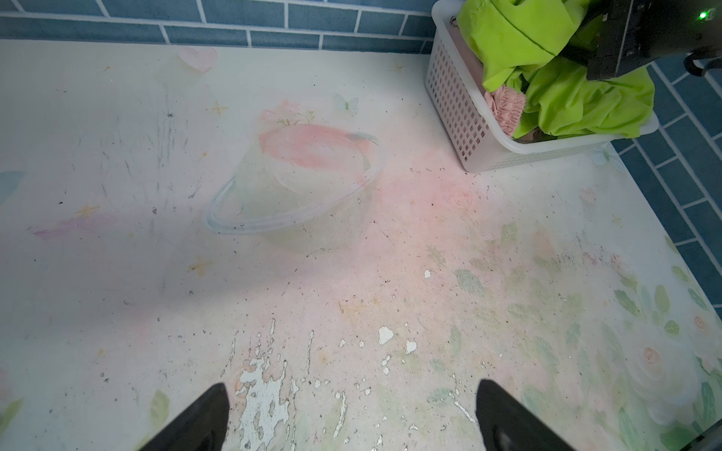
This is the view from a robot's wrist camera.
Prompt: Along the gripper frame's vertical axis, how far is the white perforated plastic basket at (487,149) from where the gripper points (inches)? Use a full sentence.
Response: The TCP, moving up or down in the gripper frame to center on the white perforated plastic basket at (487,149), needs to go 1.6 inches up.

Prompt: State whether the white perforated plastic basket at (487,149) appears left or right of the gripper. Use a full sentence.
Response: To line up with the white perforated plastic basket at (487,149), the gripper must shift right.

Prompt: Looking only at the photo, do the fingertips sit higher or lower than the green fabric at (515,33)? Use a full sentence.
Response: The fingertips are lower in the photo.

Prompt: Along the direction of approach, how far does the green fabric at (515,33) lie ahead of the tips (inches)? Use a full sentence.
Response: Measured along the approach axis, the fingertips are short of the green fabric at (515,33) by 11.4 inches.

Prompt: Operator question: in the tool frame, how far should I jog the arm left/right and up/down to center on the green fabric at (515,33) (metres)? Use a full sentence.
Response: The in-plane displacement from the gripper axis to the green fabric at (515,33) amounts to 0.188 metres to the right and 0.159 metres up.

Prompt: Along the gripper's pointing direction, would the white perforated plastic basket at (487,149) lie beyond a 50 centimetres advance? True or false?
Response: False

